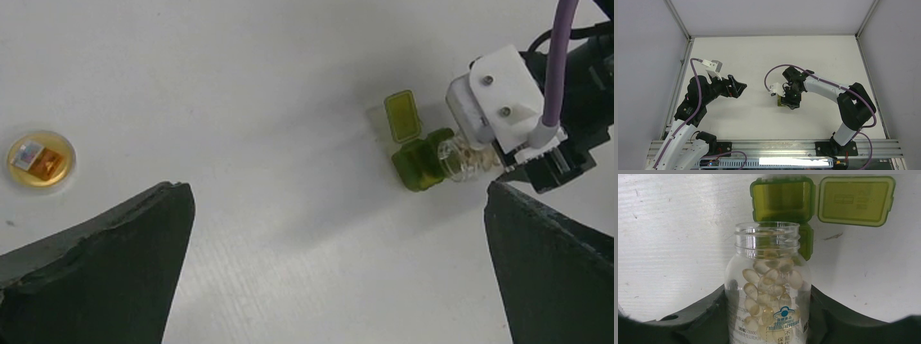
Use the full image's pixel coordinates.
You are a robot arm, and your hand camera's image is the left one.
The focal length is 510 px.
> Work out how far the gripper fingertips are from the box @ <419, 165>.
around 27.6 centimeters
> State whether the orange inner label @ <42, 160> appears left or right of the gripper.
left
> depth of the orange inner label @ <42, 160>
around 31.6 centimeters
